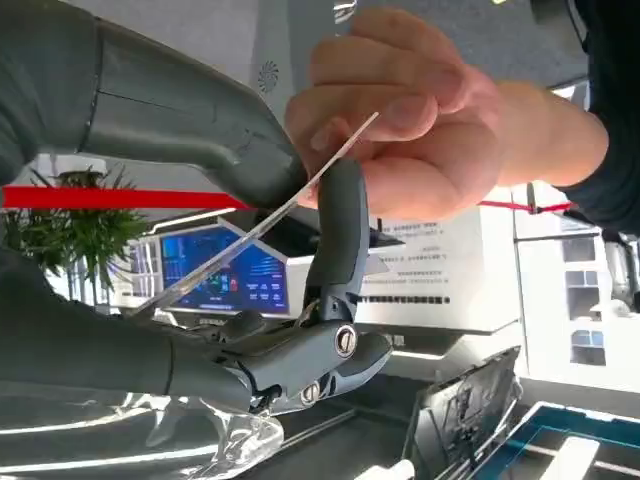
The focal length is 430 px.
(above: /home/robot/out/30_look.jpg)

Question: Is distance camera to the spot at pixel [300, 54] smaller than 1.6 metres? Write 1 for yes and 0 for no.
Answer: 1

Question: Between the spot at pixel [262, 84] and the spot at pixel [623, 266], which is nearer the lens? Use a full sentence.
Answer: Comparing the spot at pixel [623, 266] with the spot at pixel [262, 84], the nearer to the camera is the spot at pixel [262, 84].

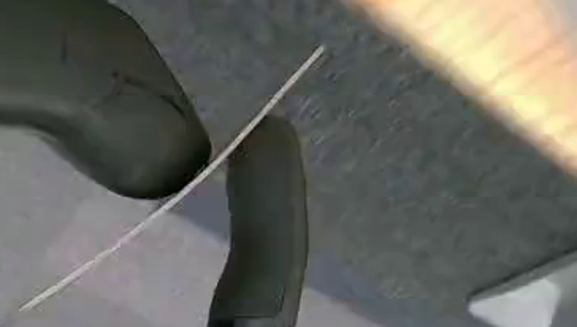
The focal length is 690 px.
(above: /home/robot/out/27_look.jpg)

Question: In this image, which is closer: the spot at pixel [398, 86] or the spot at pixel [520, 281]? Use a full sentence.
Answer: Of the spot at pixel [398, 86] and the spot at pixel [520, 281], the camera is closer to the spot at pixel [398, 86].

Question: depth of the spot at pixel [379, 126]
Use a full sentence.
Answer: The spot at pixel [379, 126] has a depth from the camera of 1.08 metres.

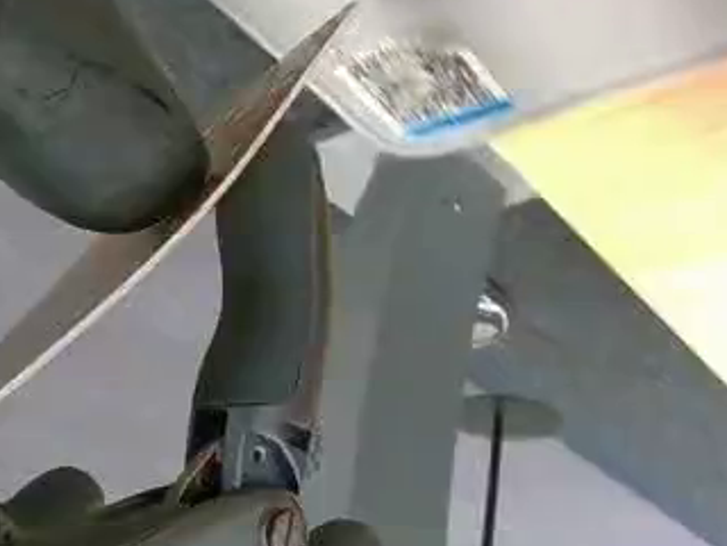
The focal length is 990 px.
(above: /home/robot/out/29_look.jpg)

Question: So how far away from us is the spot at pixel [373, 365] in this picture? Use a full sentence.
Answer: The picture puts the spot at pixel [373, 365] at a depth of 1.24 metres.

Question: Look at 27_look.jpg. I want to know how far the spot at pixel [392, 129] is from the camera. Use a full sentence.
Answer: Looking through the camera, the spot at pixel [392, 129] is about 1.08 metres away.

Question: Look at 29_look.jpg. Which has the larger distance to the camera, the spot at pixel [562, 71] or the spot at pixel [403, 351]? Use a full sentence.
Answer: As for the spot at pixel [562, 71] and the spot at pixel [403, 351], the farther away is the spot at pixel [403, 351].

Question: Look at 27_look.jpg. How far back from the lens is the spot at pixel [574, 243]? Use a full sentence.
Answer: The spot at pixel [574, 243] has a depth from the camera of 1.22 metres.

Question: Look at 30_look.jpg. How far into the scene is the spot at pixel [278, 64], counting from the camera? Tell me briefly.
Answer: The spot at pixel [278, 64] sits 1.18 metres from the camera.

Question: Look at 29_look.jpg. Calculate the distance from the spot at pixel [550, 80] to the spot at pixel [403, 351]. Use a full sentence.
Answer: The distance from the spot at pixel [550, 80] to the spot at pixel [403, 351] is 1.12 metres.

